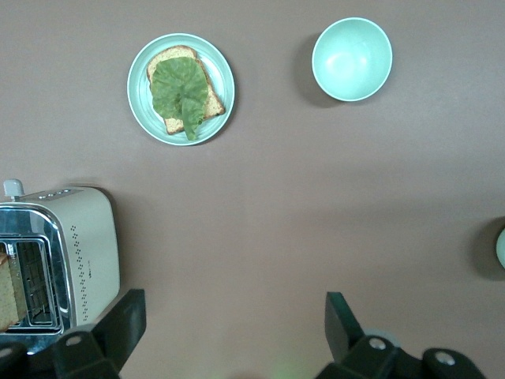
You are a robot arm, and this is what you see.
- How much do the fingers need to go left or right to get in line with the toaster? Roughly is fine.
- 28cm to the left, more or less.
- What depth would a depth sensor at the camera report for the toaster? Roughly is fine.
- Looks like 45cm.
